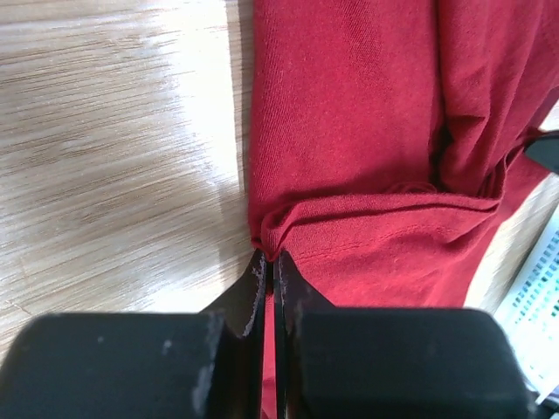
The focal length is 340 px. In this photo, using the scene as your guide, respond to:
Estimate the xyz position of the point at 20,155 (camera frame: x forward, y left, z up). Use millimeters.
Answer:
(87, 67, 14)

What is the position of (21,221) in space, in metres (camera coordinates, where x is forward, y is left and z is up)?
(0.095, 0.072, -0.003)

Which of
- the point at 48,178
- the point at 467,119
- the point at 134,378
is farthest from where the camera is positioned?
the point at 467,119

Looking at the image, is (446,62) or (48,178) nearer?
(48,178)

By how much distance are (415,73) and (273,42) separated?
7.4 cm

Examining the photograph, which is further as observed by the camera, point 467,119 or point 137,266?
point 467,119

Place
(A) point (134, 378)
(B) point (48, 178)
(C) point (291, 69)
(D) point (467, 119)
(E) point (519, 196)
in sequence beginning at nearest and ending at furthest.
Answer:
(A) point (134, 378) → (B) point (48, 178) → (C) point (291, 69) → (D) point (467, 119) → (E) point (519, 196)

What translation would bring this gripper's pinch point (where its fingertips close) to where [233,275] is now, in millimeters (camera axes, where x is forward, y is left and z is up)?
(5, 18, -11)

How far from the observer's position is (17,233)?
0.314 ft

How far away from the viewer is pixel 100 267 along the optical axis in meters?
0.116

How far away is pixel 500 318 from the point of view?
513 mm

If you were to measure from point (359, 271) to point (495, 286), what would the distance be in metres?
0.373

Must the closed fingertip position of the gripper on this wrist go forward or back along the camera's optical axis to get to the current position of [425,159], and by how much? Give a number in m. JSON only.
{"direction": "forward", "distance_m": 0.031}

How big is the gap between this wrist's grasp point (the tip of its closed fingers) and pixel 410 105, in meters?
0.091

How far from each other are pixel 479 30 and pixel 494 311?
50.4cm

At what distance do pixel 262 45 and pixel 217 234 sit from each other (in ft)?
0.233

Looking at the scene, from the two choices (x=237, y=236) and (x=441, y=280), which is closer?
(x=237, y=236)

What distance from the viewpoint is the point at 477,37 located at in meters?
0.143

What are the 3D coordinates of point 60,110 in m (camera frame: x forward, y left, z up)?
(0.087, 0.056, 0.026)

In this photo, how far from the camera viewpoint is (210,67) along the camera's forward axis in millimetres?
103

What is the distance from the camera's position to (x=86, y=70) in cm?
8.6

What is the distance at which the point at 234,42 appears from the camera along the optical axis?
0.103m

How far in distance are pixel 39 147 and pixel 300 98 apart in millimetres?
81

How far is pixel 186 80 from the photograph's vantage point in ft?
0.332

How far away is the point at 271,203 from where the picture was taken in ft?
0.449

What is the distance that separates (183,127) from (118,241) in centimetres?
4.4

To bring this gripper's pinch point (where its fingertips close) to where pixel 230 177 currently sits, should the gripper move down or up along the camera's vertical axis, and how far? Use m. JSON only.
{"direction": "up", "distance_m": 0.031}
